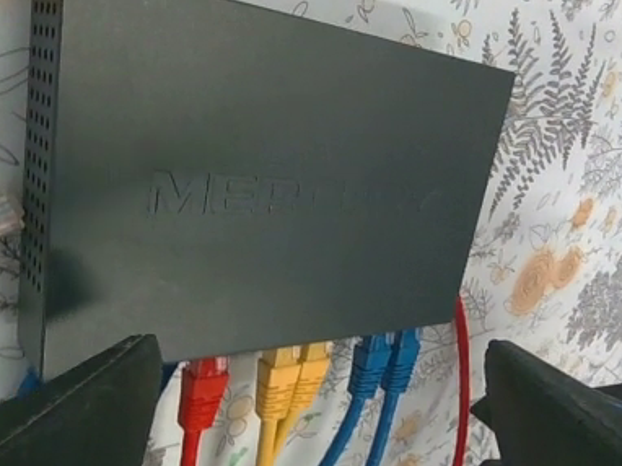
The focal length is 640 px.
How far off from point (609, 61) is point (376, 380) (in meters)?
0.23

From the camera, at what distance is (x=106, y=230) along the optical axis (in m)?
0.16

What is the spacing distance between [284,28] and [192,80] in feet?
0.10

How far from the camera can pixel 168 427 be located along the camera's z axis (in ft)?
0.78

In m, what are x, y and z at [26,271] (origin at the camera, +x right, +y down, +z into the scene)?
(-0.075, 0.010, 0.169)

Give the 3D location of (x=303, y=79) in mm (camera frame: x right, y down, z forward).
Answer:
(-2, -42, 178)

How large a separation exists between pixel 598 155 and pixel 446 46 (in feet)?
0.56

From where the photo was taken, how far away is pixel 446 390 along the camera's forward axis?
36.6 centimetres

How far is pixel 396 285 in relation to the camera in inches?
9.00

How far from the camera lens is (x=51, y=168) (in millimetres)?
145

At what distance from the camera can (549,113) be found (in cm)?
32.8

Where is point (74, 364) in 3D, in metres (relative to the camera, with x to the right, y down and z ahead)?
(-0.062, 0.034, 0.166)

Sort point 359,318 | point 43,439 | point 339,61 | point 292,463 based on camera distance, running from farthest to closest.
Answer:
1. point 292,463
2. point 359,318
3. point 339,61
4. point 43,439

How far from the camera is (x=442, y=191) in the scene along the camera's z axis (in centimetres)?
22.7

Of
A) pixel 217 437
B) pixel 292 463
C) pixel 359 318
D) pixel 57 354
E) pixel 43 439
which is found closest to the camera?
pixel 43 439

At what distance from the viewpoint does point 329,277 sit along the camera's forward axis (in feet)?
0.68

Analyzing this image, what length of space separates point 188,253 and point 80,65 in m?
0.06

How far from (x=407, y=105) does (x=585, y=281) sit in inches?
11.51

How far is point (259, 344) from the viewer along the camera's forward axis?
0.20 m

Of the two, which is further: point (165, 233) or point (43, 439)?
point (165, 233)

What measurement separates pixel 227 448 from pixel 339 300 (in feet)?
0.30

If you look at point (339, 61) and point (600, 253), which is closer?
point (339, 61)

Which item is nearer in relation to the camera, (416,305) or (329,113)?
(329,113)
